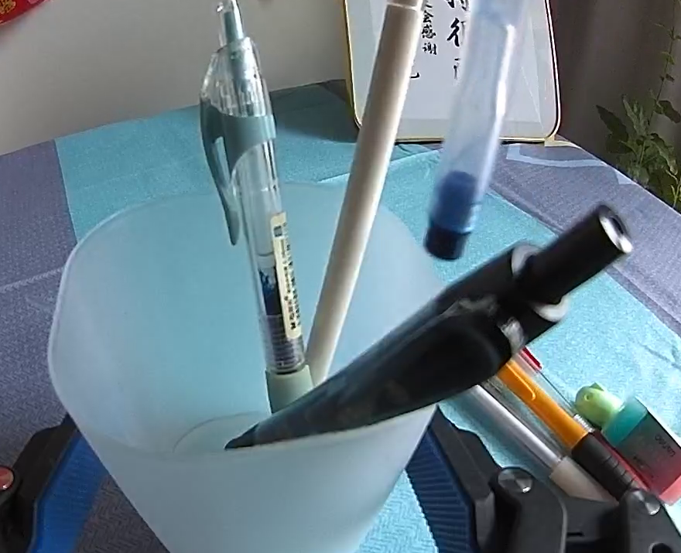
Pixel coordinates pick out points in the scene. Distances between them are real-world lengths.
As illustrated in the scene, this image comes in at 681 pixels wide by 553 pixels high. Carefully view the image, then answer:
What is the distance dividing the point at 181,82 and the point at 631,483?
2.006 ft

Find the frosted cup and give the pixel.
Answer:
(245,423)

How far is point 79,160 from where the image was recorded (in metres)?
0.31

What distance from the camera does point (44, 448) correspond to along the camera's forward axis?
0.253 ft

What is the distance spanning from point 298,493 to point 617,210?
0.32 meters

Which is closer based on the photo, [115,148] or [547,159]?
[115,148]

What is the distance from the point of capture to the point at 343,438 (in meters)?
0.07

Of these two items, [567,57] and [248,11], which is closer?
[248,11]

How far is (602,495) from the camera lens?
0.14 m

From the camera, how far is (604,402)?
16.3 cm

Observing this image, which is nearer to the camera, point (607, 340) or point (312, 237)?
point (312, 237)

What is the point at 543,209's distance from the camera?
0.961ft

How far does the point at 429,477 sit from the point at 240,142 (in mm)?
81

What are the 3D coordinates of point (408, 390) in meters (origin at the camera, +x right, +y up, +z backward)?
(0.010, -0.016, -0.064)

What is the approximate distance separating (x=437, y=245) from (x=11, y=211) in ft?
0.96

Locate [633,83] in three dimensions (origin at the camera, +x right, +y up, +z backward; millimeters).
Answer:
(507, 310, -641)

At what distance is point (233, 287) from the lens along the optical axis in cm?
11.6

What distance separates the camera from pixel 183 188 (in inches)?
11.00

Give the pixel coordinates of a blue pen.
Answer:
(481, 67)
